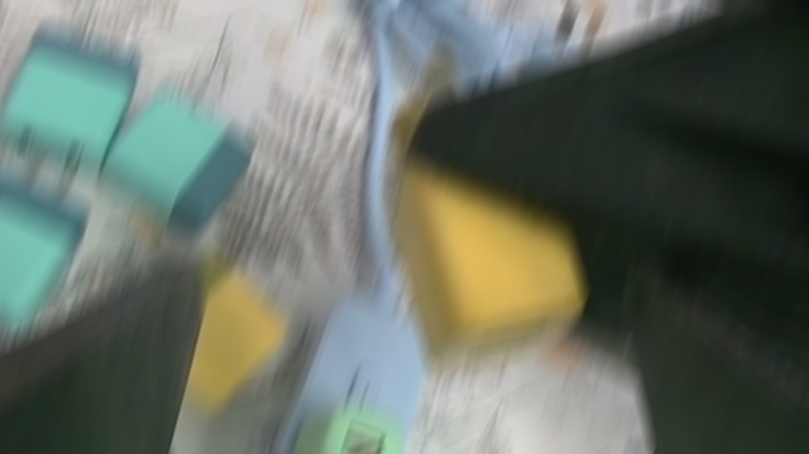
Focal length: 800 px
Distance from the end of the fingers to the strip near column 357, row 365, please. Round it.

7 inches from the fingertips.

